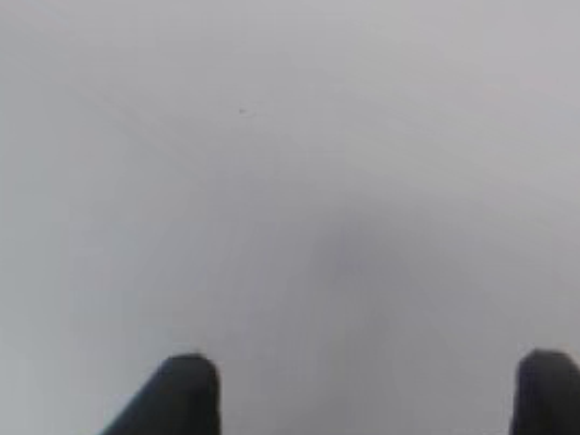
| 3D dist the spot at x=378, y=95 to the spot at x=496, y=253 | 6 cm |
| camera depth of the spot at x=496, y=253 | 30 cm |
| depth reading for the spot at x=190, y=197 | 29 cm |
| estimated 3D distance, the spot at x=255, y=9 to the spot at x=7, y=160 | 8 cm |
| distance from camera to the spot at x=95, y=24 | 27 cm |
| the spot at x=255, y=9 distance from viewpoint | 27 cm |
| range the spot at x=436, y=330 to the spot at x=95, y=24 | 13 cm |
